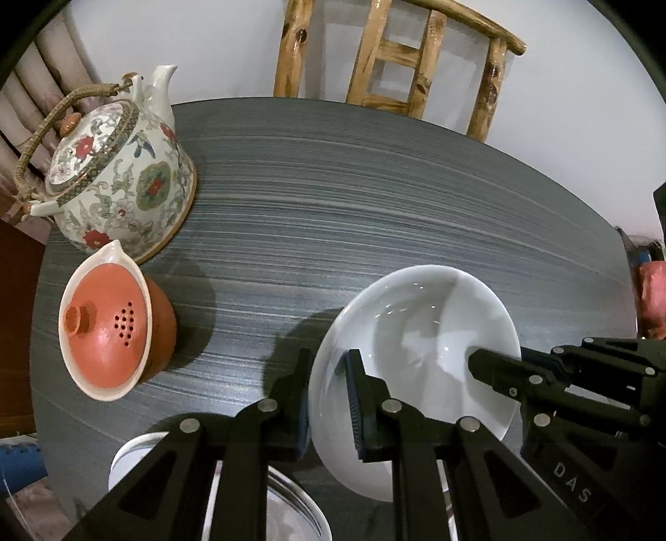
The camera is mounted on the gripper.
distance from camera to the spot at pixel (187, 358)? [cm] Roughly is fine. 16 cm
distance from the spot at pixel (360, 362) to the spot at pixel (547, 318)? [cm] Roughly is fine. 24 cm
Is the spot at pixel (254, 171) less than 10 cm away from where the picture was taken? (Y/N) N
